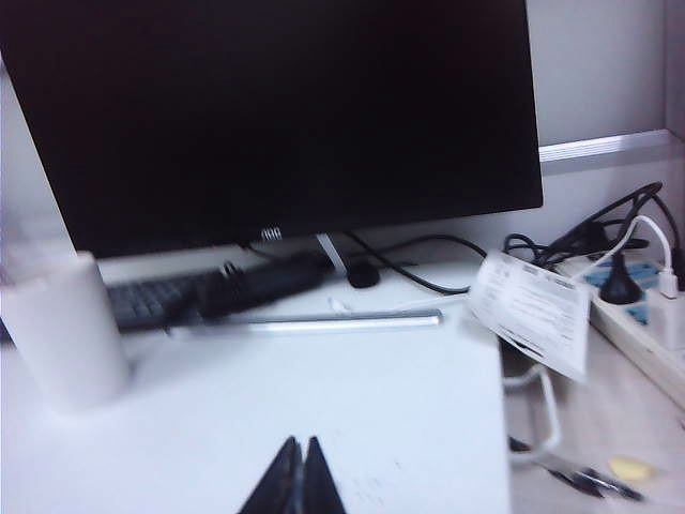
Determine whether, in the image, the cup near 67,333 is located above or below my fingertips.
Above.
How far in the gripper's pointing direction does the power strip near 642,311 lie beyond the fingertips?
28.8 cm.
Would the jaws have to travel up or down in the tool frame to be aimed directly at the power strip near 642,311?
Down.
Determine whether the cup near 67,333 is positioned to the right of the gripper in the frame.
Nope.
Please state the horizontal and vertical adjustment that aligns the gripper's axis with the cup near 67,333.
Left: 23.0 cm, down: 18.7 cm.
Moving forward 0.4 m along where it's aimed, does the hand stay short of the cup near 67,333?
Nope.
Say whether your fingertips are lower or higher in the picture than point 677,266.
Lower.
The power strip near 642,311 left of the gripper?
Nope.
